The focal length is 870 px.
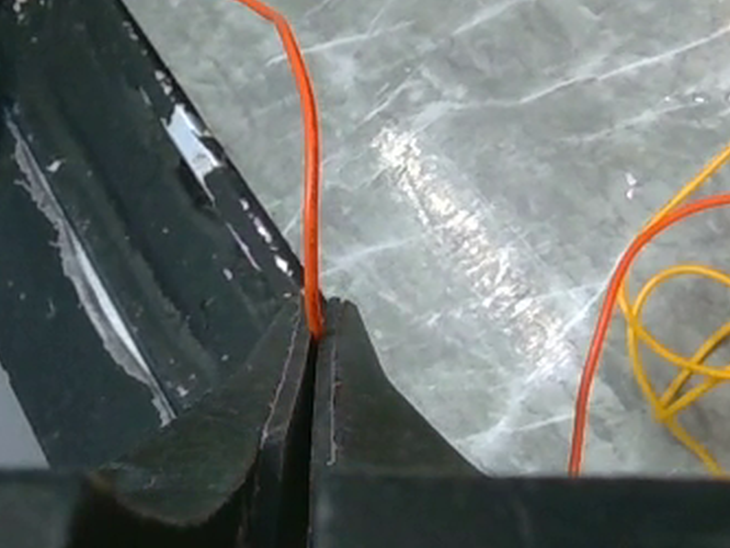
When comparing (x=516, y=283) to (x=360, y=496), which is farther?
(x=516, y=283)

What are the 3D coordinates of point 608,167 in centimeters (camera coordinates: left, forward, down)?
(-6.4, 22.8, -2.8)

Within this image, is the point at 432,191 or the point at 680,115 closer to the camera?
the point at 680,115

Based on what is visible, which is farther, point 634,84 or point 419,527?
point 634,84

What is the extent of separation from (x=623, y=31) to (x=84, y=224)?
194mm

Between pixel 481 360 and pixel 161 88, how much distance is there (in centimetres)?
14.9

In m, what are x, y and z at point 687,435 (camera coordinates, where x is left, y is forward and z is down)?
(-0.079, 0.215, 0.039)

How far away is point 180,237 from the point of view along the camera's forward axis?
11.39 inches

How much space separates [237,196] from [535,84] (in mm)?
103

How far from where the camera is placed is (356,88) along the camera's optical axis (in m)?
0.264

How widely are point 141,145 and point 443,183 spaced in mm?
116

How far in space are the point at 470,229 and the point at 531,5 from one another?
6.6 centimetres

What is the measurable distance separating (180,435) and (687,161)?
0.171 m

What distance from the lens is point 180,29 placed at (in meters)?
0.298

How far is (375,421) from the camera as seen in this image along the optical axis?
0.092 meters

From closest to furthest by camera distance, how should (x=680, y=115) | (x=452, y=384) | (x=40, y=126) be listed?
(x=680, y=115)
(x=452, y=384)
(x=40, y=126)

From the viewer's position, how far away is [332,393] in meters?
0.100

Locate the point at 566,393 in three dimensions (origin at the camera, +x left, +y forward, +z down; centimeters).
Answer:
(-5.3, 22.9, 3.1)

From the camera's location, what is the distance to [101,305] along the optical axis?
11.82 inches

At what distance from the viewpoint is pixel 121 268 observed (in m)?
0.299

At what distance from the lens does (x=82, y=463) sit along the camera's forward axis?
0.298m

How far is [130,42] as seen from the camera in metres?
0.307

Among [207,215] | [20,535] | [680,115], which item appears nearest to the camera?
[20,535]
